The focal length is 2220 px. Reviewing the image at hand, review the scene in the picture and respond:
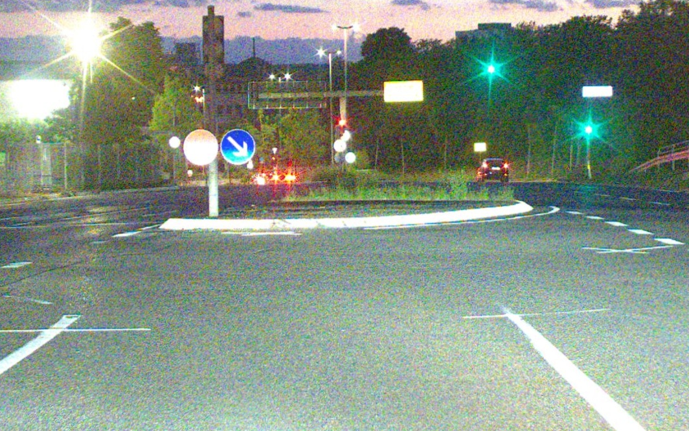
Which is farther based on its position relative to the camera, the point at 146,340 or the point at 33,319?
the point at 33,319

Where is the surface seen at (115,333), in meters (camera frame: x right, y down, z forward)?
(-1.77, 0.90, 17.16)

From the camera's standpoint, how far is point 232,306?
788 inches

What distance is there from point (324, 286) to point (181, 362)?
8040mm

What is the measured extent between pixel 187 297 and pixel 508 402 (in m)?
8.55

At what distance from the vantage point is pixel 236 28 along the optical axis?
38.1m

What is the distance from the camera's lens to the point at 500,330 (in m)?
17.8

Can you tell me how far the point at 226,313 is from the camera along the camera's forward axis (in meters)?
19.3

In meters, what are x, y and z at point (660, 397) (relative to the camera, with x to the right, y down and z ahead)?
(1.87, 1.07, 13.11)

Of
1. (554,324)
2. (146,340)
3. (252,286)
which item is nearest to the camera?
(146,340)

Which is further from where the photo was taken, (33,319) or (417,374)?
(33,319)

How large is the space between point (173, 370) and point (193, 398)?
1549 mm

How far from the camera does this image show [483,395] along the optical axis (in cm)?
1320

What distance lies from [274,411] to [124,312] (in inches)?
281

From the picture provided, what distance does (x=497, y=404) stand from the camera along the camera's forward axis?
1272 cm

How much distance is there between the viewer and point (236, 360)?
15.1m

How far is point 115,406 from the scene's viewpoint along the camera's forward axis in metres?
12.5

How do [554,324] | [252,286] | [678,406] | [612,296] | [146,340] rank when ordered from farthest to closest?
[252,286]
[612,296]
[554,324]
[146,340]
[678,406]

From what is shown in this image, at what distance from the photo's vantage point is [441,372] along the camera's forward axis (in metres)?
14.5

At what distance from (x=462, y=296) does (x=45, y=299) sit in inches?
157

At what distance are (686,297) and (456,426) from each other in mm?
10136

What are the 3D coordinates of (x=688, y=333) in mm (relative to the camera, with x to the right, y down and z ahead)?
(2699, 919, 17435)

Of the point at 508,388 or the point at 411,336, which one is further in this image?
the point at 411,336
